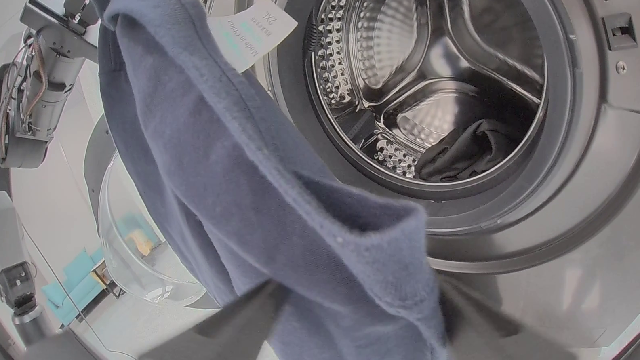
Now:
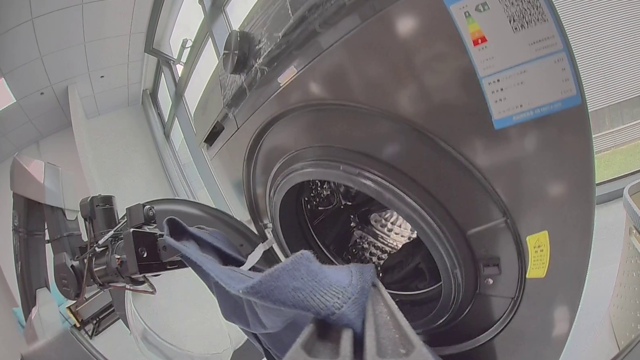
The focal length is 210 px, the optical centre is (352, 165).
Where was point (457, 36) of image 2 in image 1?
out of view
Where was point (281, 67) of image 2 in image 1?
out of view
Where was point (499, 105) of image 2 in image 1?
out of view
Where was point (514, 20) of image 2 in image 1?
out of view
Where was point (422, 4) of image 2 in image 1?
out of view
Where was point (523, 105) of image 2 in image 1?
out of view
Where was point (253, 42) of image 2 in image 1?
out of view
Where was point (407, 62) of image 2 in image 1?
out of view
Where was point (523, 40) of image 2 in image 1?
out of view
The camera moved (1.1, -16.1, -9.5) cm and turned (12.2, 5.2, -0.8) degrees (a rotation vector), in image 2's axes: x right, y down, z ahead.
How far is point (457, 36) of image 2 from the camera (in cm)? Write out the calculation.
Match in image 1: out of view, so can't triangulate
Estimated depth ≈ 12.0 cm
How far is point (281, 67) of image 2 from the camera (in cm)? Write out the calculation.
Match in image 1: out of view, so can't triangulate
Estimated depth ≈ 20.6 cm
